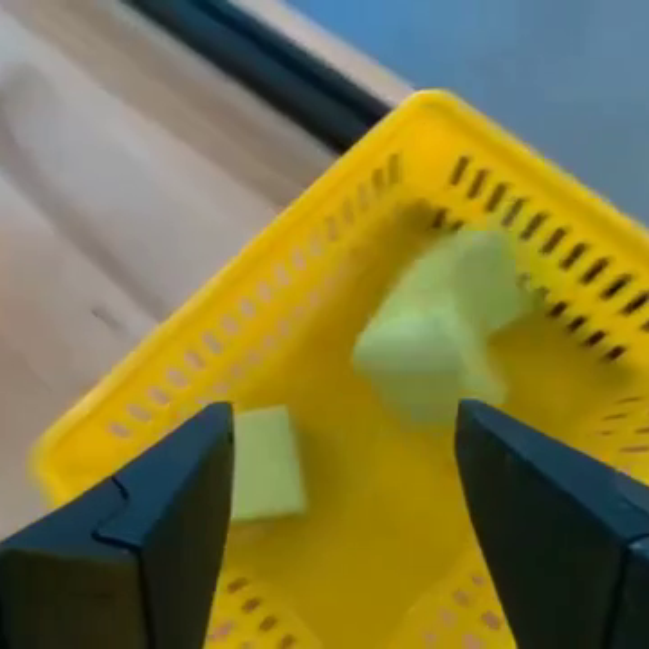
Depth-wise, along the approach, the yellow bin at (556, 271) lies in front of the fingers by 0.079 m.
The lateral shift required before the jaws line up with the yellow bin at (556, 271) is 0.069 m to the right.
